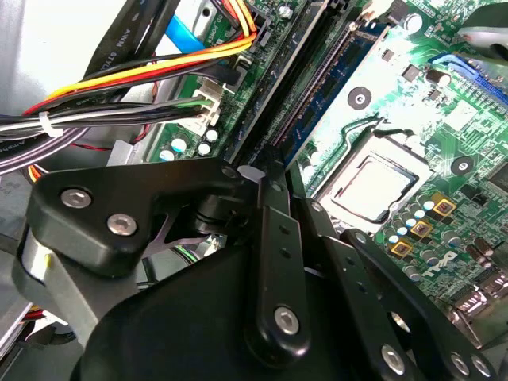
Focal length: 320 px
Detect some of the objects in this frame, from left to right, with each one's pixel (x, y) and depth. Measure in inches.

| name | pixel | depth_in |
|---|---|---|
| white cable tie | [45, 122] | 4.2 |
| blue cable | [177, 32] | 4.3 |
| blue RAM stick | [452, 61] | 5.4 |
| green motherboard | [461, 130] | 6.5 |

